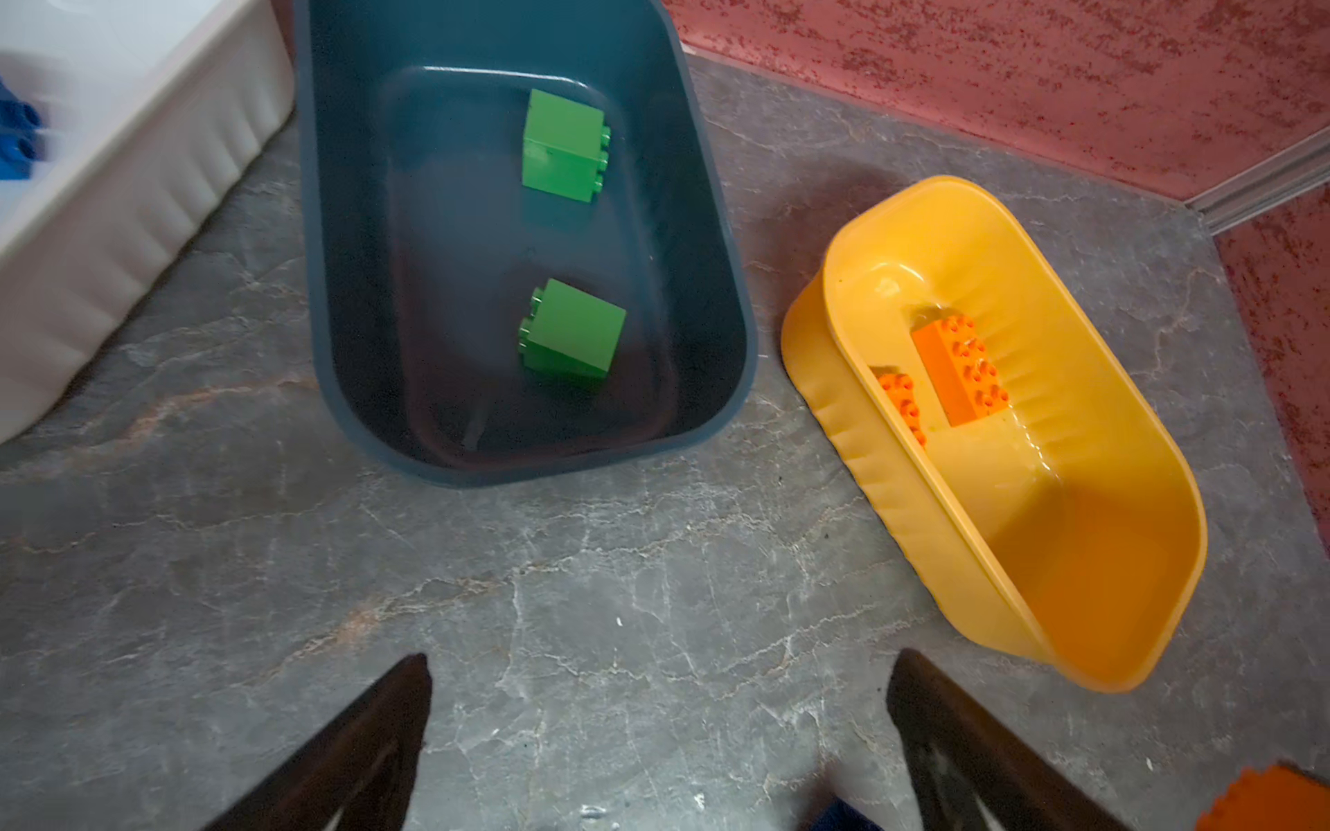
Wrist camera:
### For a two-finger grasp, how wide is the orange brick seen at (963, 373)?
3.8 centimetres.

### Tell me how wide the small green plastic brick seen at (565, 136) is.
4.2 centimetres.

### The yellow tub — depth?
30.9 centimetres.

